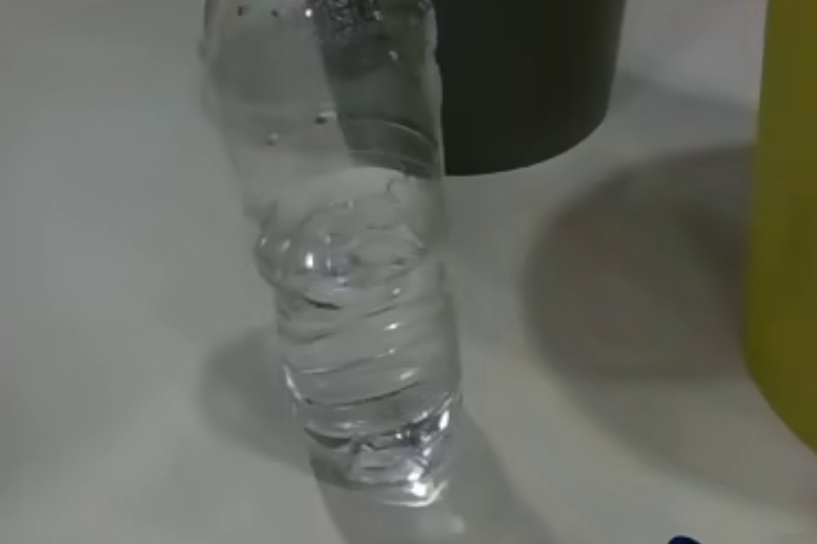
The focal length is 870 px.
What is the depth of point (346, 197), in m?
0.237
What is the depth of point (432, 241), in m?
0.259
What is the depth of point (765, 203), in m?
0.286
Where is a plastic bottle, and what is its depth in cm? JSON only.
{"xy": [320, 60], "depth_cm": 21.4}
